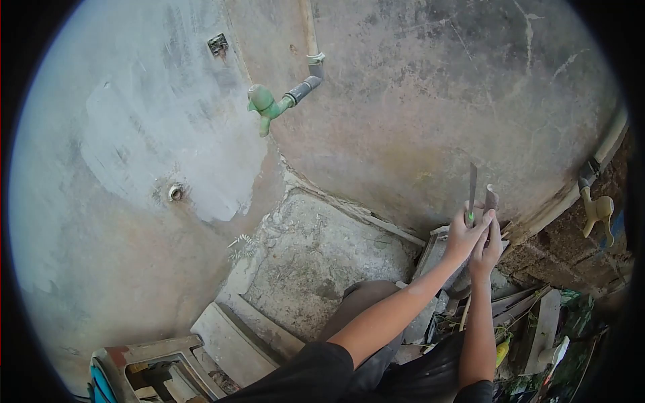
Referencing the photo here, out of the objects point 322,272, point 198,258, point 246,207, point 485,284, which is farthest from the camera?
point 322,272

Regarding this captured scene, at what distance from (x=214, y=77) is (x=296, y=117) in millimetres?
281

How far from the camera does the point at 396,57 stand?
0.944 feet

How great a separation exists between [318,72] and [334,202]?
59.0cm

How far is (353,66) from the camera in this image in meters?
0.350

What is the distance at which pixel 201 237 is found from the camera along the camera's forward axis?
0.600 metres

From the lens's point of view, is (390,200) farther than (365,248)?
No

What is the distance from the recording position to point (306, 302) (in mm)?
782

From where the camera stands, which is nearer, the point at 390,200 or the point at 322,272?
the point at 390,200

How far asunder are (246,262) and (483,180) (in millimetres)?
915

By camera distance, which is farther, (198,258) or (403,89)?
(198,258)

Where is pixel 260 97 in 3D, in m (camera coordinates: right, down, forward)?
(-0.103, -0.171, 0.285)

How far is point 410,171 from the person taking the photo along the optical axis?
0.518 meters

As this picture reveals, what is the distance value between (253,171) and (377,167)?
1.429ft

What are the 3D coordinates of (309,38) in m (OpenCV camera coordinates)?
(-0.030, -0.333, 0.312)

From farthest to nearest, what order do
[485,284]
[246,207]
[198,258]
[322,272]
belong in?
1. [322,272]
2. [246,207]
3. [198,258]
4. [485,284]

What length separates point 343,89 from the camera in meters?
0.416

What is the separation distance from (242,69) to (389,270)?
91.0 centimetres

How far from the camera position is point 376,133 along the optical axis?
47.8cm

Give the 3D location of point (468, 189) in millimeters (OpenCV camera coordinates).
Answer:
(372, -39, 438)

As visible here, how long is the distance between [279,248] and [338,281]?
303mm

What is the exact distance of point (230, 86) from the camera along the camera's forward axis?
47.5 centimetres

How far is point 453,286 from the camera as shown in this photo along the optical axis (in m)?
0.673
